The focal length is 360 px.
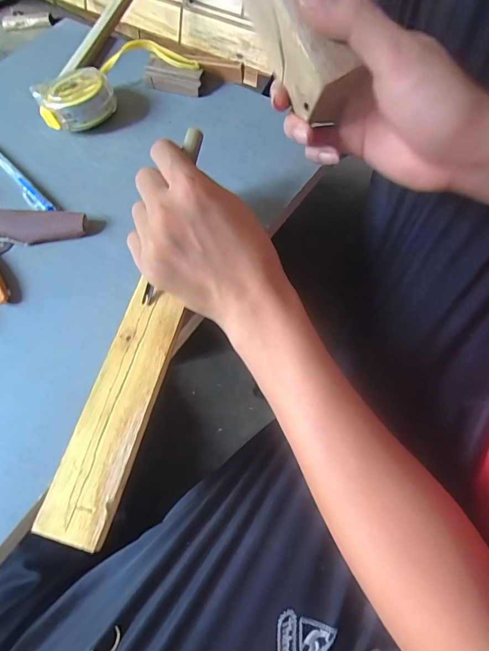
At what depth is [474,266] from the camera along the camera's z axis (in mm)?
305

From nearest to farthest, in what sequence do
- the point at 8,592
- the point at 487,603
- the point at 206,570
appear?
the point at 487,603, the point at 206,570, the point at 8,592

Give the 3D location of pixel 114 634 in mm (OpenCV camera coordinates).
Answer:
(-93, 221, 258)

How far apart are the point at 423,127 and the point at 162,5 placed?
54.6 centimetres

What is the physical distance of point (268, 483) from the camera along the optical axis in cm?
29.4

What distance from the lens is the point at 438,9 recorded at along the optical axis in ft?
1.027

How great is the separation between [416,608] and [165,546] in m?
0.190

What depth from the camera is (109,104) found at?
1.178 feet

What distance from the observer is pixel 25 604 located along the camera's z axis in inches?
11.67

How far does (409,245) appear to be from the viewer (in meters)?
0.311

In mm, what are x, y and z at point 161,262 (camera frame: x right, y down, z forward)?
(-54, -41, 235)

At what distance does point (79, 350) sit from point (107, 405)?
61 millimetres

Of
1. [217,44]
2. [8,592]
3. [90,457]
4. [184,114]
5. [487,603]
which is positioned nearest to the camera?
[487,603]

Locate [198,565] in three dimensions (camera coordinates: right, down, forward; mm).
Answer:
(-34, 179, 270)

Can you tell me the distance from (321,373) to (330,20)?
196 millimetres

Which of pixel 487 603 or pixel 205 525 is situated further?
pixel 205 525

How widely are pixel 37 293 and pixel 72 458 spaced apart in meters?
0.142

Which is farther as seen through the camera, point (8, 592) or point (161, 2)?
point (161, 2)

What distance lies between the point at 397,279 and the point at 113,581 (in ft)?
1.139

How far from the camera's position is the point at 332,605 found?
27.4 cm

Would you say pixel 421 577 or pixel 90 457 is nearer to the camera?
pixel 421 577

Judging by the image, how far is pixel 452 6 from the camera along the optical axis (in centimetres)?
30.9

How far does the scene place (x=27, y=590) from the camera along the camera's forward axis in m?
0.303
